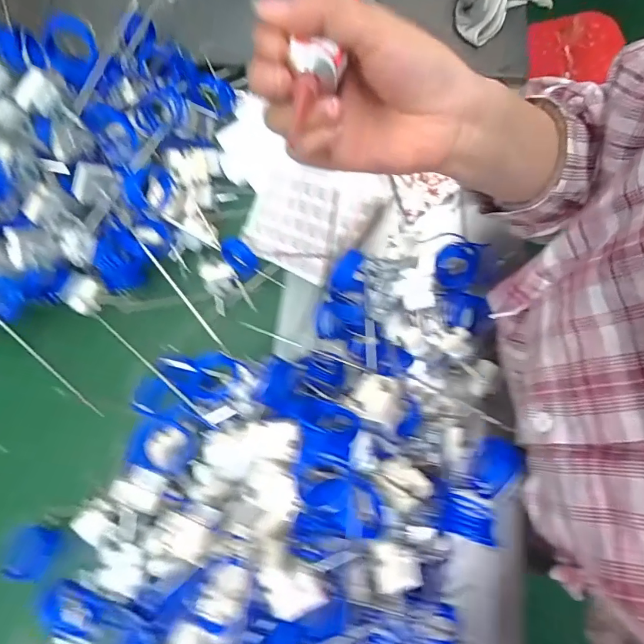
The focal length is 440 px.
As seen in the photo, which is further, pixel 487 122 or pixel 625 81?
pixel 625 81

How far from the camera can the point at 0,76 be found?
450 millimetres

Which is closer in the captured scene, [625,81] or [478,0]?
[625,81]

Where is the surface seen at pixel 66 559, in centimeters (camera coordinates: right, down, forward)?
(-24.3, 22.8, 47.7)

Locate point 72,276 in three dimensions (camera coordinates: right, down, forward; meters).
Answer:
(-0.273, -0.053, 0.524)

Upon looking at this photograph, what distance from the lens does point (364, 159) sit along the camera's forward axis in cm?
22.5

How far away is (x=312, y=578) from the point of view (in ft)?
0.986

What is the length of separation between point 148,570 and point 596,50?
3.483 feet

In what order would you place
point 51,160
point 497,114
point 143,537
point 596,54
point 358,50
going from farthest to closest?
point 596,54, point 51,160, point 143,537, point 497,114, point 358,50

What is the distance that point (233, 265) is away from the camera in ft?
1.612

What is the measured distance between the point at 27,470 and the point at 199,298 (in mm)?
267

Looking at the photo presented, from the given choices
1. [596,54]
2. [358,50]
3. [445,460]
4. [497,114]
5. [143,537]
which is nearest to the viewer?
[358,50]

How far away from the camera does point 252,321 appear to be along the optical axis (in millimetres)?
508

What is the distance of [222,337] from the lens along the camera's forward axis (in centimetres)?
50.8

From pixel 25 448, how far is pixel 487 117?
0.586 meters

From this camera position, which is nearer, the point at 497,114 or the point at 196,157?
the point at 497,114

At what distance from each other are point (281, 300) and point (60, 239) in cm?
23.0

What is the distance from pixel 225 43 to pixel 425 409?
0.520 m

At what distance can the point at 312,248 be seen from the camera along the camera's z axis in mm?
475

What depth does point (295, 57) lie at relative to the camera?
185 mm

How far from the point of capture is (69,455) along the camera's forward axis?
571mm

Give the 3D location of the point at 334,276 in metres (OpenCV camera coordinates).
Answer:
(0.015, -0.048, 0.447)

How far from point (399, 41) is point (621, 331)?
0.602 feet
